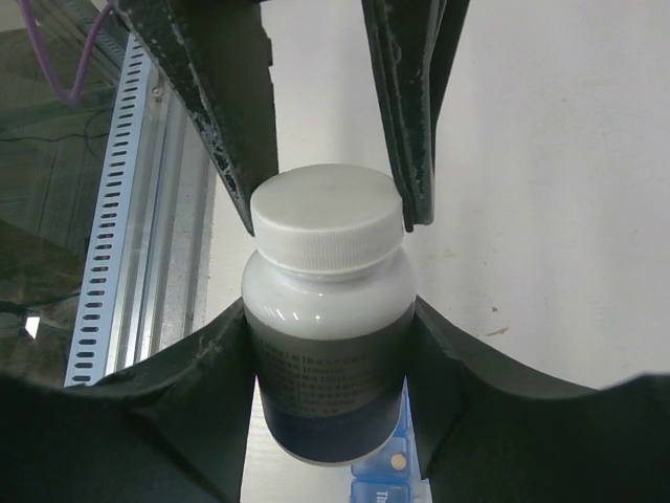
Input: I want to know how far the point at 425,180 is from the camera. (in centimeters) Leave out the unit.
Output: 9.9
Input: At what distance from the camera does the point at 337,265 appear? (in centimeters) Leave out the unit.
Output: 9.4
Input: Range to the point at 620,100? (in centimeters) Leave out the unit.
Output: 32.4
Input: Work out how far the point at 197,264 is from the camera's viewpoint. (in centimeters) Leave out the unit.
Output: 35.7
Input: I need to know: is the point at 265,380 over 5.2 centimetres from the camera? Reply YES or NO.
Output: YES
